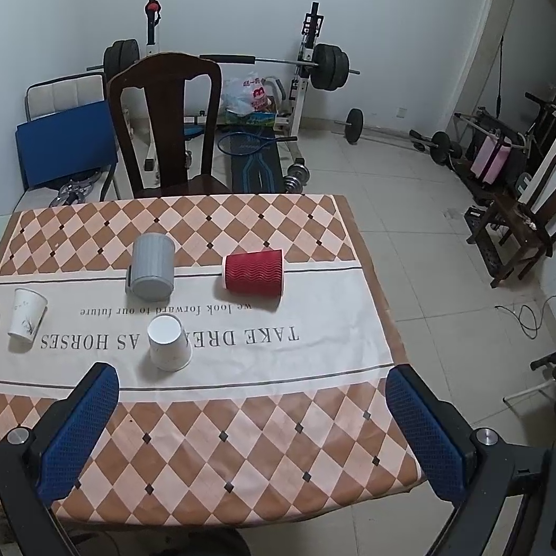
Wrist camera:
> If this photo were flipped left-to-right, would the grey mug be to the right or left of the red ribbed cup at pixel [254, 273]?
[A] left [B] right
B
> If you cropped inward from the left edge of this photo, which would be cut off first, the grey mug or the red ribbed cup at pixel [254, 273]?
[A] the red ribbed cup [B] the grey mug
B
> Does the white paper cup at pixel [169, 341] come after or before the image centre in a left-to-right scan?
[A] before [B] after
A
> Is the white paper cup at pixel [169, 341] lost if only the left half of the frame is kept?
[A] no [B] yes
A
